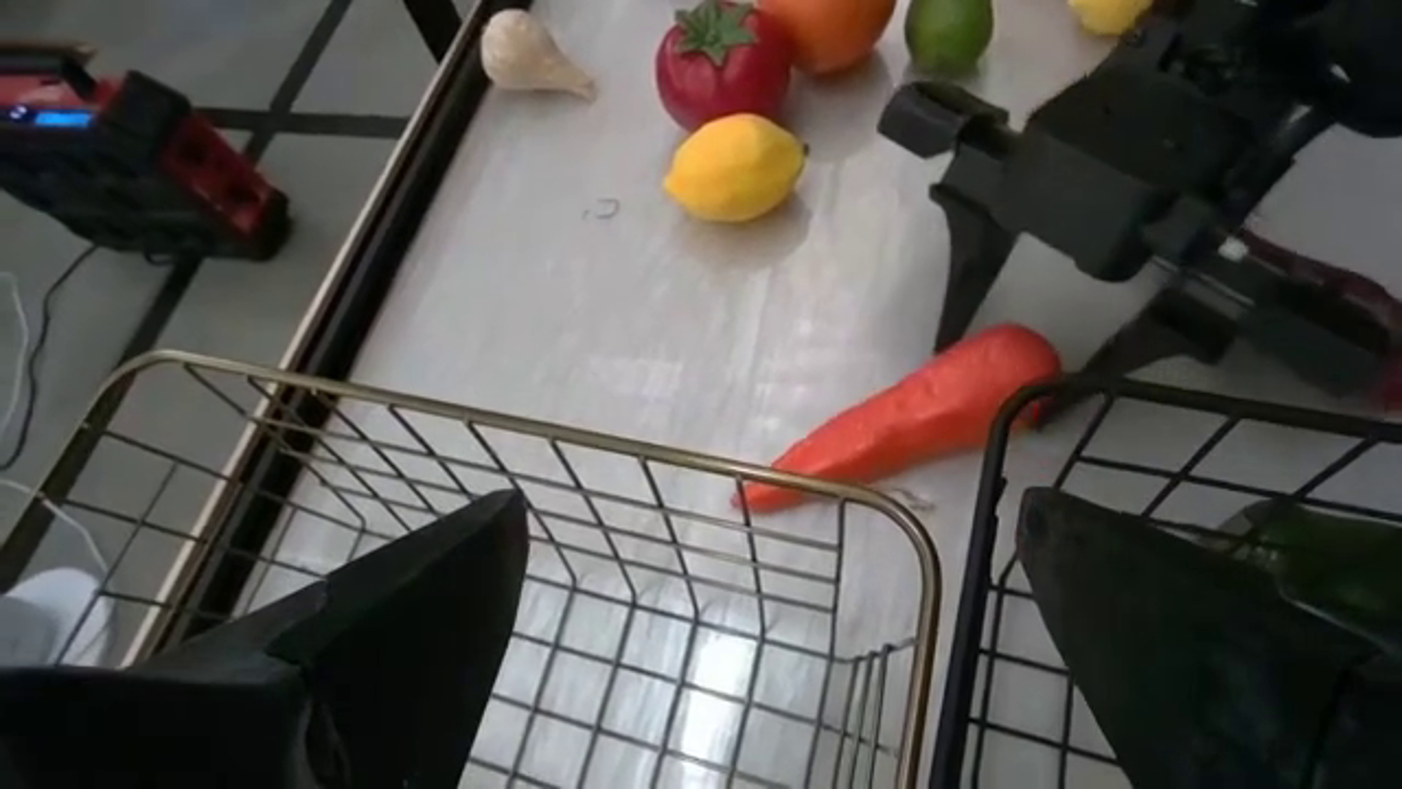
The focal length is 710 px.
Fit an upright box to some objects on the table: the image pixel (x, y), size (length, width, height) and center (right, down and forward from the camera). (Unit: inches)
1. yellow lemon: [734, 169], [2.7, 1.6, 1.9], [0.7, -4.2, 14.3] in

